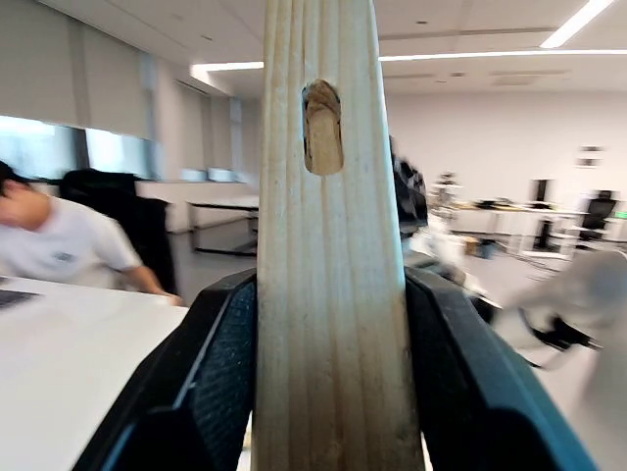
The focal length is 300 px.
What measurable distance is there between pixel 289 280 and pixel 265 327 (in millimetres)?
14

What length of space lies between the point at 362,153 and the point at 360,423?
2.85 inches

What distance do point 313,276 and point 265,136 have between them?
0.154 ft

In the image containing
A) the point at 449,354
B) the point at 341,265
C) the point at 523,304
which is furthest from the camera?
the point at 523,304

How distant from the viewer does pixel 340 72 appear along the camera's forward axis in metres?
0.10

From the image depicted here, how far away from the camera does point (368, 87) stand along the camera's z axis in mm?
95

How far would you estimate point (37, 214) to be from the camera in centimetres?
90.0

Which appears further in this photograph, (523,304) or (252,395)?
(523,304)

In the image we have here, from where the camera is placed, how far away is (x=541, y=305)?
13.31 inches

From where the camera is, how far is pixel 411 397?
71 mm

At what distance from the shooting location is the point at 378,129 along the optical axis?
9.1 cm

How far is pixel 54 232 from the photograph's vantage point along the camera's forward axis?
0.94 m

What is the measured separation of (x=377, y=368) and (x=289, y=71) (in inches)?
3.75

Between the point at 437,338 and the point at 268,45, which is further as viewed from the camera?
the point at 268,45

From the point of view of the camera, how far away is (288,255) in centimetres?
8.2

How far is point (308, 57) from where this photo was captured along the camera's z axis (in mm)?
99

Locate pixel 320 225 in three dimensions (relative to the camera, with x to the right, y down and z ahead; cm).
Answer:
(0.0, -0.8, 8.4)

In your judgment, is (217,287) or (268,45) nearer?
(217,287)

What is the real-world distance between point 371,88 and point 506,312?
1.167ft

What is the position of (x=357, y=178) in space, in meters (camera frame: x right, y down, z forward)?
(0.010, -0.022, 0.087)

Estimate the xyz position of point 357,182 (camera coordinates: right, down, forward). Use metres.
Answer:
(0.010, -0.021, 0.087)

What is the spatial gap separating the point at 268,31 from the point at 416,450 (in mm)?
133

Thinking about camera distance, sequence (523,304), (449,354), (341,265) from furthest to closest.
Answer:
(523,304) > (341,265) > (449,354)
